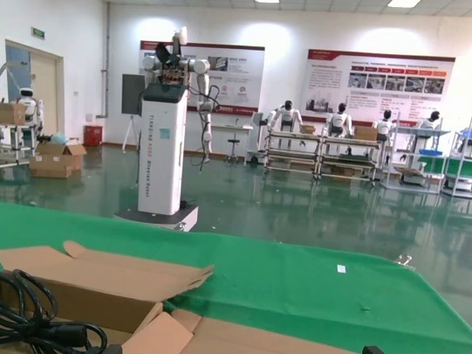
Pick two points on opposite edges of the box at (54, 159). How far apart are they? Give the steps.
Actual size ≈ 71.3 cm
Edges: (30, 159), (81, 161)
Size in pixels = sqrt((81 - 30)^2 + (161 - 159)^2) = 51 px
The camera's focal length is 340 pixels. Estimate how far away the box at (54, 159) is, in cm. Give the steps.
Distance = focal length * actual size / size in pixels = 340 * 71.3 / 51 = 475.3 cm
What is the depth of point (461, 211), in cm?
457.2
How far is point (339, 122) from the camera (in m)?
5.82
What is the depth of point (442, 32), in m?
5.69
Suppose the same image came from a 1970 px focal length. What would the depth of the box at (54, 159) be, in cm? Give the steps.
Distance = focal length * actual size / size in pixels = 1970 * 71.3 / 51 = 2754.1 cm
